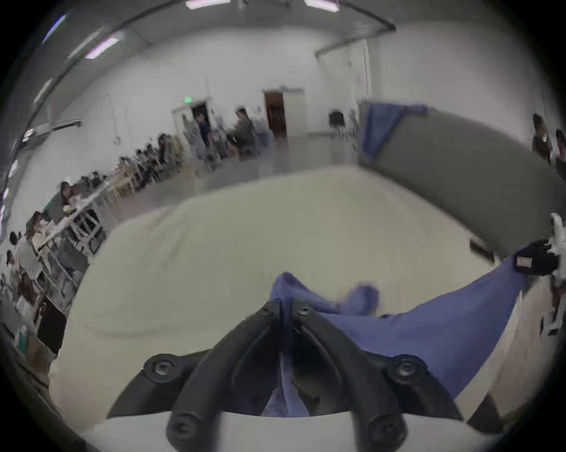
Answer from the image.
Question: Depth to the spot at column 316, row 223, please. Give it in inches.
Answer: 26.3 in, roughly.

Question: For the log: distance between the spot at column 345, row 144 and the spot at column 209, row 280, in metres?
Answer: Close to 5.753 m.

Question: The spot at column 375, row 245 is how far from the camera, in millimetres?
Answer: Roughly 531 mm from the viewpoint.

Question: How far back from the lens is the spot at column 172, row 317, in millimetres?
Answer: Maybe 369 mm.

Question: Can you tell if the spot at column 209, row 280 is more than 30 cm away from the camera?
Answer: Yes.

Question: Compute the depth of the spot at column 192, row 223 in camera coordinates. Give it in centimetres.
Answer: 75.5 cm.

